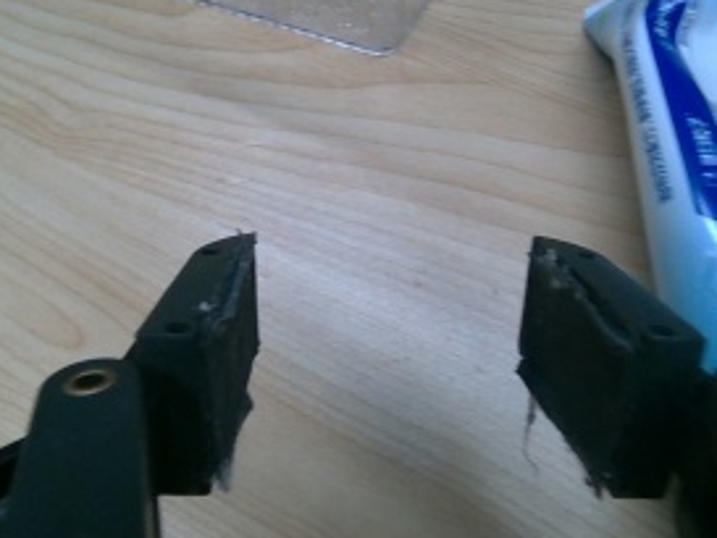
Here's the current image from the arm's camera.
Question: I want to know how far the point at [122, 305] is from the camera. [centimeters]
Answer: The camera is separated from the point at [122, 305] by 15.5 centimeters.

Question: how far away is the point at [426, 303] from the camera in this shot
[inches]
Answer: Relative to the camera, the point at [426, 303] sits at a depth of 6.0 inches.

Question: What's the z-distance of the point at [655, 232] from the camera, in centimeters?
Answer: From where the picture was taken, the point at [655, 232] is about 13.2 centimeters away.

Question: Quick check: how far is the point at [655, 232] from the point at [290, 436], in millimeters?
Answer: The estimated distance from the point at [290, 436] to the point at [655, 232] is 97 millimeters.

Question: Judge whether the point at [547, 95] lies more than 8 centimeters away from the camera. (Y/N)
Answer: Y

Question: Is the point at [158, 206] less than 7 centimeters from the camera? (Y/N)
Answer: N

